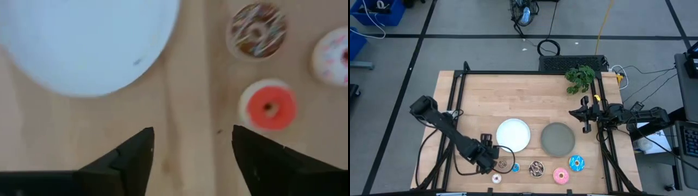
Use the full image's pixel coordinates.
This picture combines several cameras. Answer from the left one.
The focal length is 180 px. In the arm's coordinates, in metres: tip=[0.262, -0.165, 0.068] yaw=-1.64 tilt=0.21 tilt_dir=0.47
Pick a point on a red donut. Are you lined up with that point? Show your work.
Red donut: at (267, 105)
Going straight down, the gripper lands at: (193, 104)
Gap right in the image ≈ 0.067 m
Gap up in the image ≈ 0.006 m
Image right, in the arm's axes = (cos(yaw), sin(yaw)) = (cos(-1.64), sin(-1.64)) = (-0.069, -0.998)
Image up, in the arm's axes = (-sin(yaw), cos(yaw)) = (0.998, -0.069)
Move = gap right · image right + gap up · image up = 0.067 · (-0.069, -0.998) + 0.006 · (0.998, -0.069) = (0.001, -0.067) m
Target = tip + move = (0.262, -0.165) + (0.001, -0.067) = (0.263, -0.232) m
Distance to move = √(0.001² + (-0.067)²) = 0.067 m
Lined up (within 0.02 m)? 0.067 ≥ 0.02, so no
